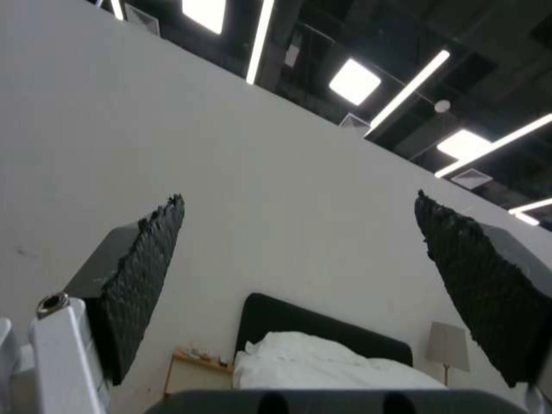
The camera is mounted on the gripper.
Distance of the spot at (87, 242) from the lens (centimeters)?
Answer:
~190.7 cm
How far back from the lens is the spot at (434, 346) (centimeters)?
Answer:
~236.0 cm
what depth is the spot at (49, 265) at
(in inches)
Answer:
~72.0 in
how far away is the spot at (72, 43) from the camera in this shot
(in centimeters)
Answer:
~208.2 cm
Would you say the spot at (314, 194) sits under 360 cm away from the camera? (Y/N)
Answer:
Y
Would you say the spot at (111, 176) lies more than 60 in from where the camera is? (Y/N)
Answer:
Y
